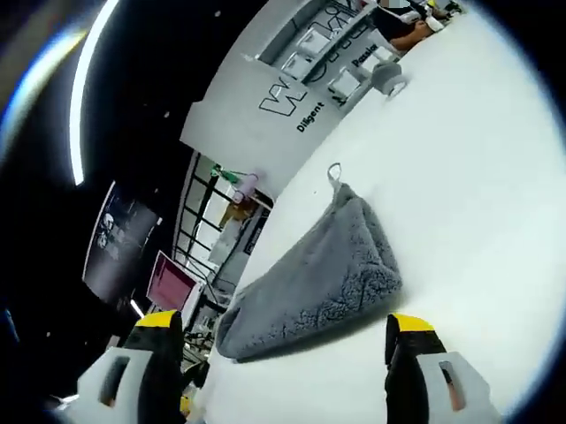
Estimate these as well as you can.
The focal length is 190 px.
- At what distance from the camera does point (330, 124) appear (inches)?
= 87.6
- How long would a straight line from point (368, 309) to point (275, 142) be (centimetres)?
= 273.4
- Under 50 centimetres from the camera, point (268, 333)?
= Yes
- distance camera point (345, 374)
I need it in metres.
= 0.112
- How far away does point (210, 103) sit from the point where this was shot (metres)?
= 2.238
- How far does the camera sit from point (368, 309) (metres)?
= 0.118
